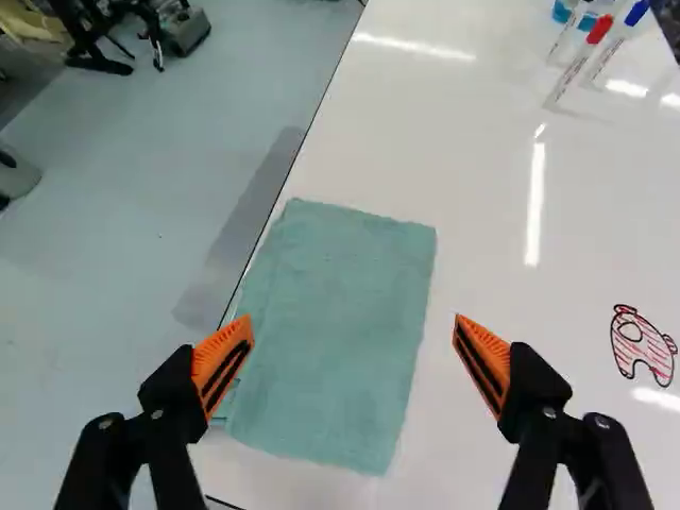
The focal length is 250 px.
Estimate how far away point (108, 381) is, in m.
0.957
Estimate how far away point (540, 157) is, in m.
0.340
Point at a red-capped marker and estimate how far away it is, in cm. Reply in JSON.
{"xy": [582, 58], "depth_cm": 31.6}
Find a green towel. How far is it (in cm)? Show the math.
Position in the image: (340, 329)
Endpoints: (299, 458), (354, 210)
Apparent span = sqrt((354 - 299)**2 + (458 - 210)**2) = 254 px
Real span ~ 24.7 cm
Distance from the camera = focal length * real span / apparent span = 250 * 24.7 / 254 = 24.3 cm
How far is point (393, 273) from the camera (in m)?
0.270
